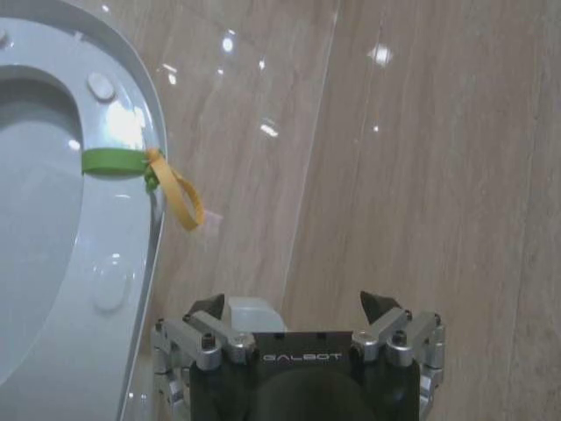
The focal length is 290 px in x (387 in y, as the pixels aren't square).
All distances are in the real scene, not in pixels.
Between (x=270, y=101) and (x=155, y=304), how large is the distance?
459 millimetres

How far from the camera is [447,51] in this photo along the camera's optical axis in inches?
14.69

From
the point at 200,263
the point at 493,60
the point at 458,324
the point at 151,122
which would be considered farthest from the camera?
the point at 200,263

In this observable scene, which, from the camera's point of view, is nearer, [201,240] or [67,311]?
[67,311]

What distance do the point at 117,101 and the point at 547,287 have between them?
1.587 feet

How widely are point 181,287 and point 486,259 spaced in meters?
0.55

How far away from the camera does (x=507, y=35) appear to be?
11.58 inches

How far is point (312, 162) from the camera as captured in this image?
0.74 metres

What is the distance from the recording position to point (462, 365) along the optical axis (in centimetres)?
25.8

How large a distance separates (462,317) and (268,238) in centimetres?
47.3

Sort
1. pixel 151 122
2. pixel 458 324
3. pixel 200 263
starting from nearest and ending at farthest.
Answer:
pixel 458 324, pixel 151 122, pixel 200 263

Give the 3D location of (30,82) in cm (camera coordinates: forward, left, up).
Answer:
(36.4, 32.9, 12.9)

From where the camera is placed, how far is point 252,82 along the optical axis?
0.73 metres

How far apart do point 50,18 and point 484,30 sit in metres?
0.59

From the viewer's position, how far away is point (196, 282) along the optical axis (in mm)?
631

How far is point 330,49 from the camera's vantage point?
0.81 m

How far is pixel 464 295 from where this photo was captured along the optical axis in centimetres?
27.1

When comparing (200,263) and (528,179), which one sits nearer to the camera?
(528,179)

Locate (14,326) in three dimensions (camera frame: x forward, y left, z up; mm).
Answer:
(317, 305, -94)

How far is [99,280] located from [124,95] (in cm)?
20.3

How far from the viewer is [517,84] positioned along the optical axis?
270mm

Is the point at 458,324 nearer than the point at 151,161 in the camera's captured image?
Yes

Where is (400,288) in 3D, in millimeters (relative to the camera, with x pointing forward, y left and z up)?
(354, -146, -69)
